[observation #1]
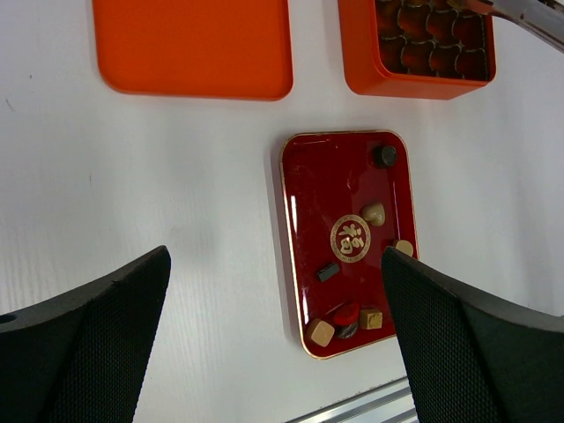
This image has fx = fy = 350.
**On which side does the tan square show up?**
right

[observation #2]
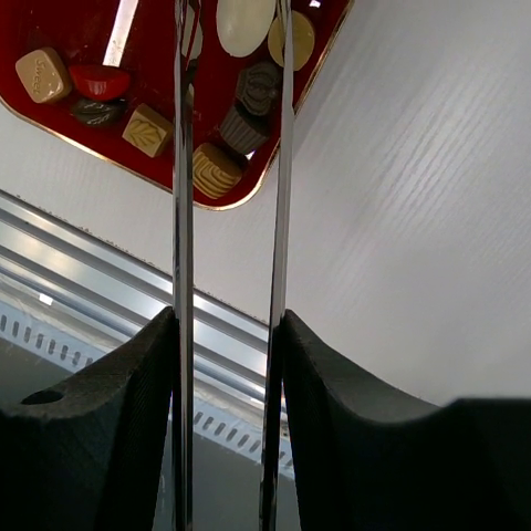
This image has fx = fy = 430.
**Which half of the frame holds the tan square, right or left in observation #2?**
left

